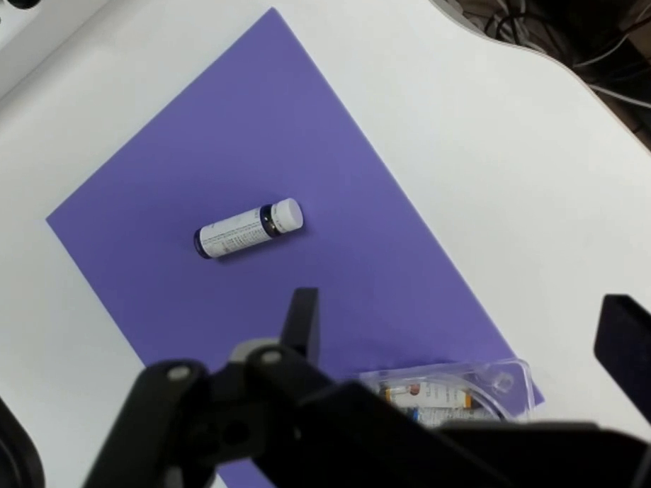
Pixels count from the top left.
Query: What's the depth of the loose bottle seen at (238, 232) in this frame? I need it in centimeters.
Result: 37.0 centimetres
Query: The point at (314, 381) or the point at (64, 270): which one is nearer the camera?
Result: the point at (314, 381)
Query: which one closer to camera, the point at (544, 129) or the point at (63, 279)?
Result: the point at (544, 129)
